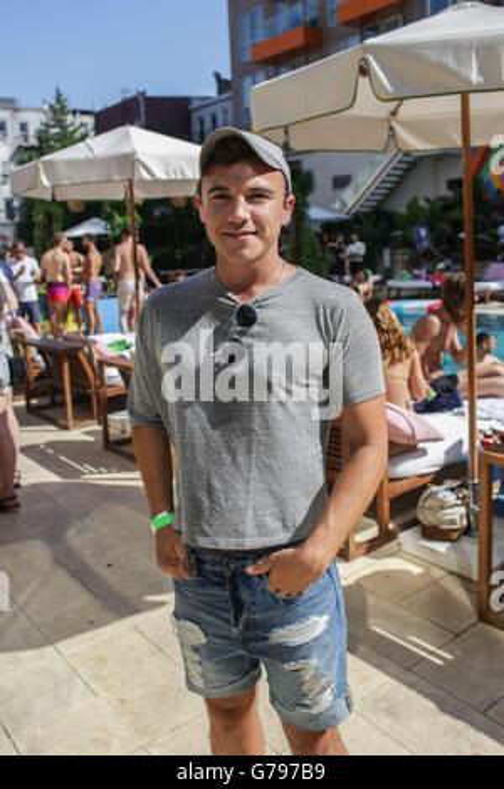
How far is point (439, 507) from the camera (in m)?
3.49
